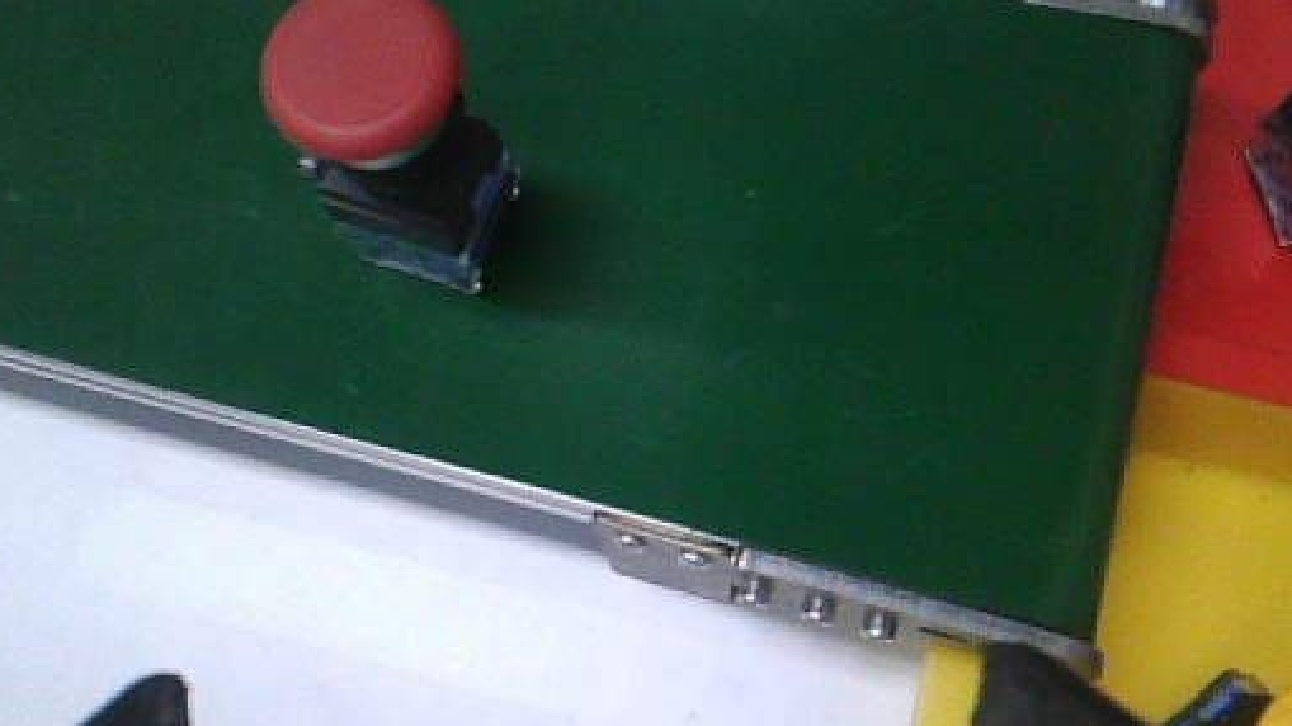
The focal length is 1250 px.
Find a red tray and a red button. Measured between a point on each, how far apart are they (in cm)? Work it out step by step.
Red tray: pixel (1260, 318), depth ≈ 34.6 cm
Red button: pixel (364, 57), depth ≈ 22.8 cm
Offset in the image plane ≈ 23.0 cm
Depth offset = 34.6 − 22.8 = 11.8 cm
Distance = √(offset in the image plane² + depth offset²) = √(23.0² + 11.8²) = 25.9 cm
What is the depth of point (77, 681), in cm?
35.5
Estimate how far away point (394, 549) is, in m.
0.357
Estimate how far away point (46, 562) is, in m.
0.365
